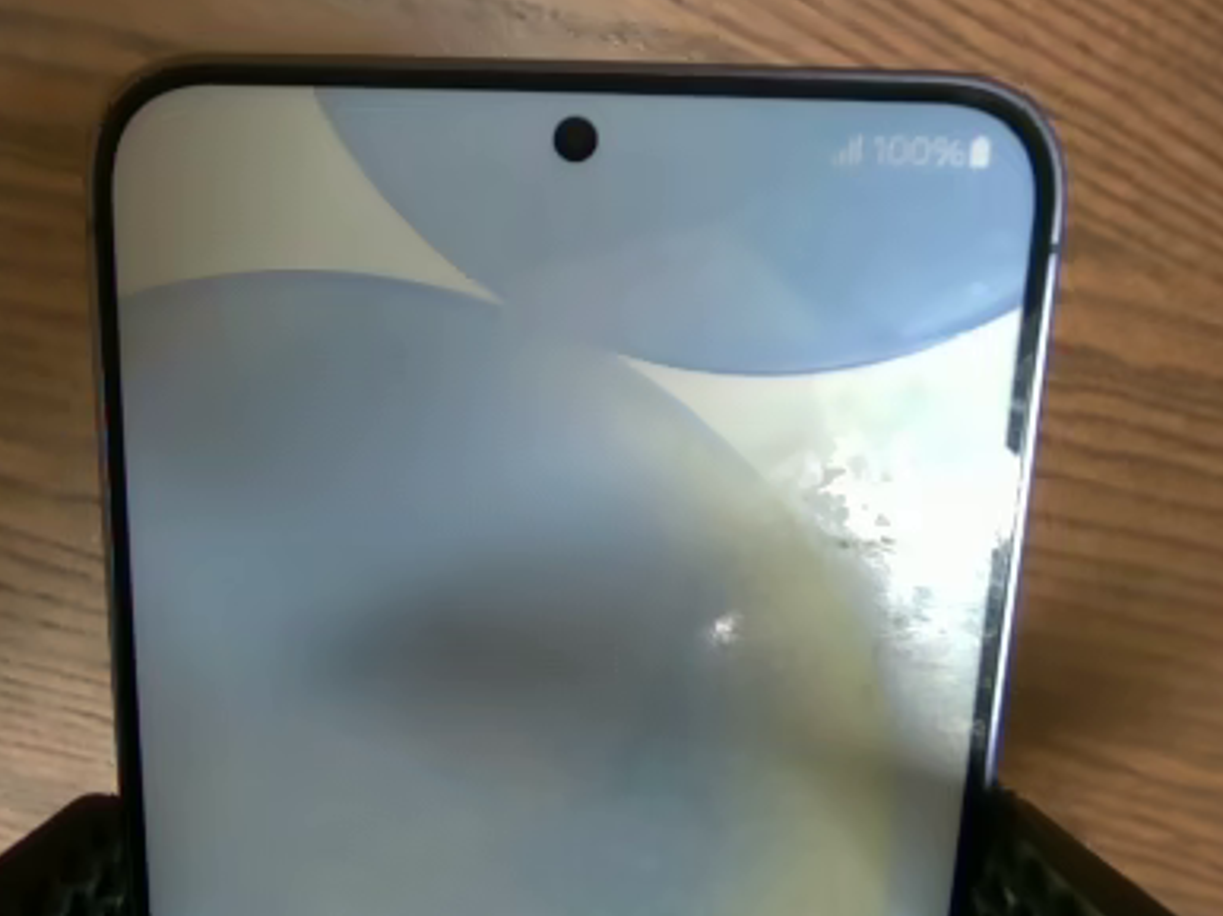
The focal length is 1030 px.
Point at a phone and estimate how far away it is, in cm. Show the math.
Position in the image: (575, 331)
Endpoints: (112, 562), (1012, 562)
Span in the image = 1012 − 112 = 900 px
True span ≈ 7.4 cm
Distance from the camera = focal length × true span / span in the image = 1030 × 7.4 / 900 = 8.5 cm
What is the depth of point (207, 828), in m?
0.09
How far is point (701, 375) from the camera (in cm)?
8.2
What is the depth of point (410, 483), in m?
0.08
